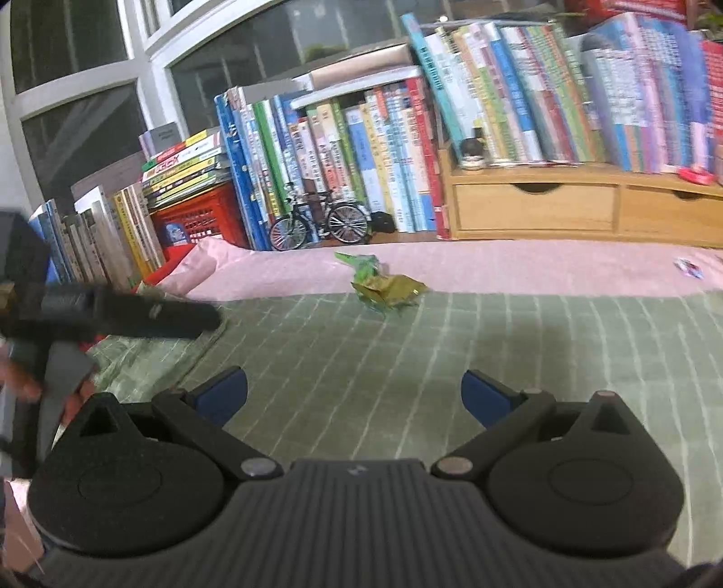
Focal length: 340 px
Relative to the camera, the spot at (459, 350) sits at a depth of 269 mm.
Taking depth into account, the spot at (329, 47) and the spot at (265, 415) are 737 mm apart.
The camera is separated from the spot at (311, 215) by 547 mm.
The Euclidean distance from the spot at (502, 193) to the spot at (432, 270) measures 145 mm.
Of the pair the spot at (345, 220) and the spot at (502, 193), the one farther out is the spot at (345, 220).
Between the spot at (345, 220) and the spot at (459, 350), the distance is 312 mm.
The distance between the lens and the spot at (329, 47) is 611 mm.
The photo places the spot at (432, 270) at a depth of 395 mm.
